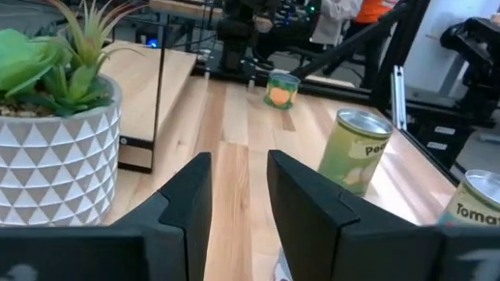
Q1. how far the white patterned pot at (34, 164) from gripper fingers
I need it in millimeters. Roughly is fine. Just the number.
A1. 178

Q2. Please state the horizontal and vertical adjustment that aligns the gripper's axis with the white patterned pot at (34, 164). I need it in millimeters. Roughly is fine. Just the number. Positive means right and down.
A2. [-136, 57]

